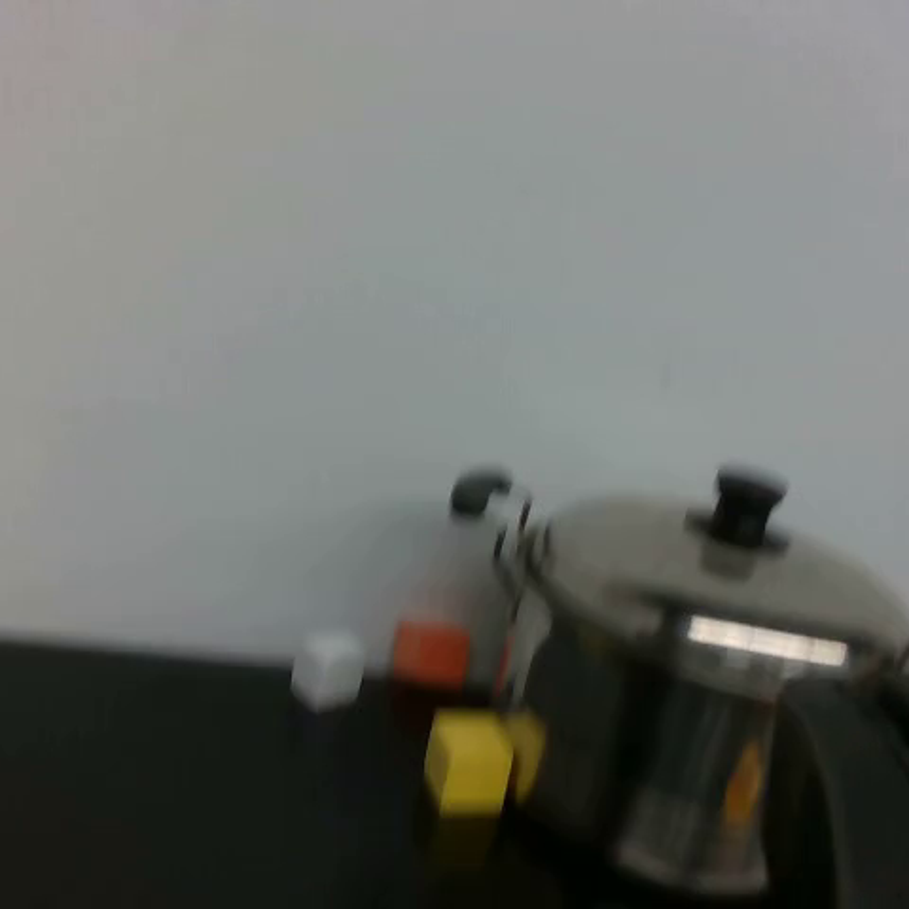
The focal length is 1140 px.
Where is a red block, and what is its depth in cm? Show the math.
Location: (428, 654)
Endpoints: (395, 652), (469, 656)
Size in pixels = sqrt((469 - 395)^2 + (656 - 652)^2) = 74 px
Real size: about 5.0 cm
Distance from the camera = focal length * real size / size in pixels = 1140 * 5.0 / 74 = 77.0 cm
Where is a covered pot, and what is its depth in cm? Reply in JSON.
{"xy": [671, 760], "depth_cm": 56.8}
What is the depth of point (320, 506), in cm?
71.2
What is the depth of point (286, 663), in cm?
75.2
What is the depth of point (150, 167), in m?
0.614
